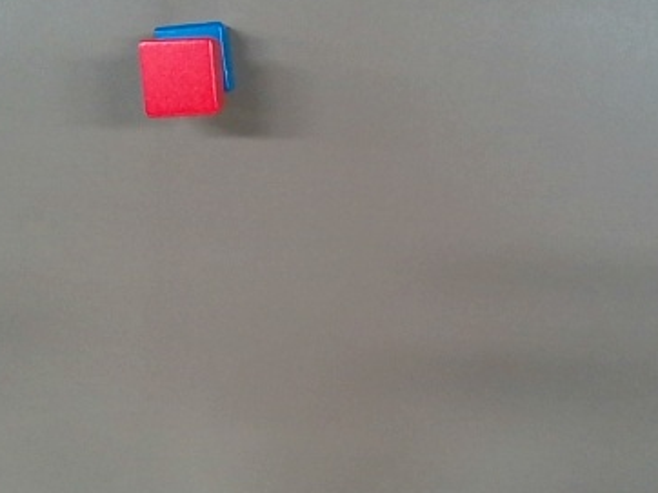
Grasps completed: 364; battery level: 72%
Q1. Range to the red block near x=180, y=79? Reply in plain English.
A1. In this image, the depth of the red block near x=180, y=79 is roughly 47 centimeters.

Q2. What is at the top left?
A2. two stacked blocks

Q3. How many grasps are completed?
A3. 364 grasps have been completed.

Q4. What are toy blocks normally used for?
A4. stacking and building

Q5. Compute the depth of the point at x=317, y=90 in camera coordinates. Reply in plain English.
A5. The estimated depth of the point at x=317, y=90 from the camera is 57 centimeters.

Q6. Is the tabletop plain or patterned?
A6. plain

